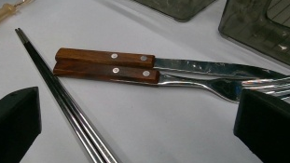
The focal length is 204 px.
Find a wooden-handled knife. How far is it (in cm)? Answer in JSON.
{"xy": [105, 57], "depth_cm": 18.9}
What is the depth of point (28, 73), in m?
0.20
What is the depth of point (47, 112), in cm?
17.0
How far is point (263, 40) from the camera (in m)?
0.17
